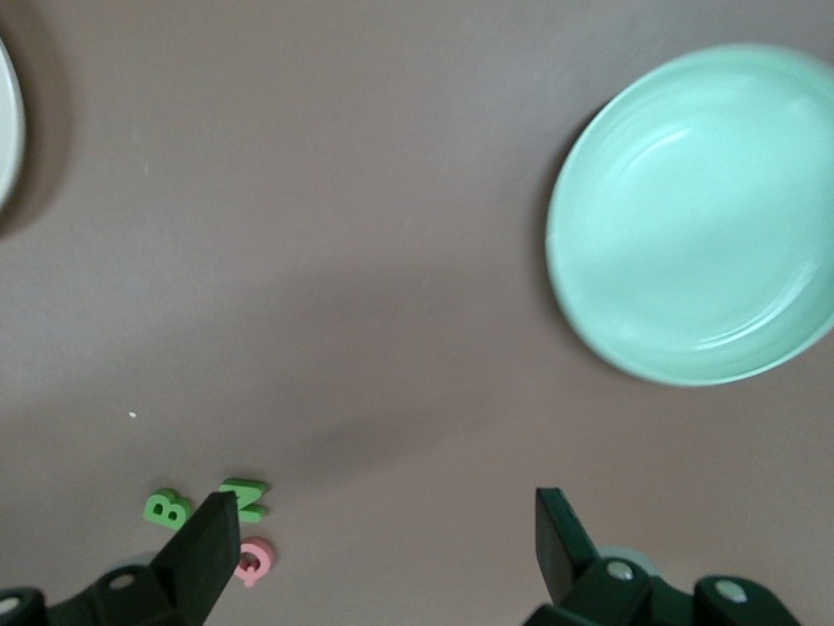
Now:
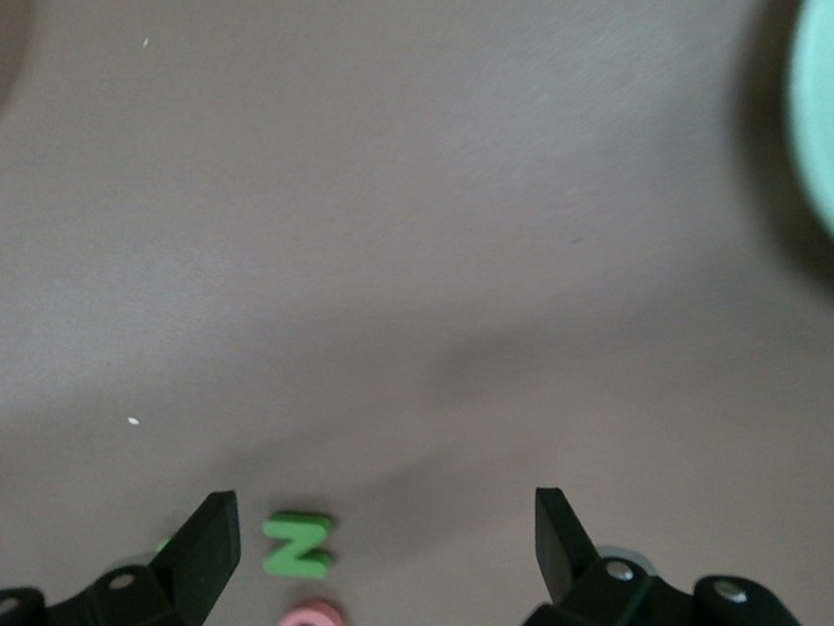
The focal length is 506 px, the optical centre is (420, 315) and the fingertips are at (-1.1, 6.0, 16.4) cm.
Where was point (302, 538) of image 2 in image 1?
[245, 496]
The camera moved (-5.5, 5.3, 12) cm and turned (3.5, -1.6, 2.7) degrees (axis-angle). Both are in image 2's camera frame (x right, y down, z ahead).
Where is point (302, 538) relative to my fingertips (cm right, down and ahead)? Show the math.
In image 1: (245, 496)
Lens distortion: small
Corrected for the turn = (245, 496) rotated by (-3.5, 1.6, -2.7) degrees = (266, 538)
Shift in x = 266 − 302 = -36 px
Pixels from centre = 266 − 420 = -154 px
Depth = (focal length × move right − pixels from centre × move ahead) ÷ shift = (506 × (-5.5) − (-154) × 12) ÷ (-36) = (-2783 − (-1848)) ÷ (-36) = -935 ÷ (-36) = 26.0 cm
Right of the camera = (x − centre x) × depth ÷ focal length = (302 − 420) × 26.0 ÷ 506 = -6.1 cm
Down from the camera = (y − centre y) × depth ÷ focal length = (538 − 315) × 26.0 ÷ 506 = 11.5 cm
From the fingertips = (right, down, depth) − fingertips = (-6.1, 11.5, 26.0) − (-1.1, 6.0, 16.4) = (-5.0, 5.5, 9.6) cm
If I closed now, would that point be between the fingertips? no
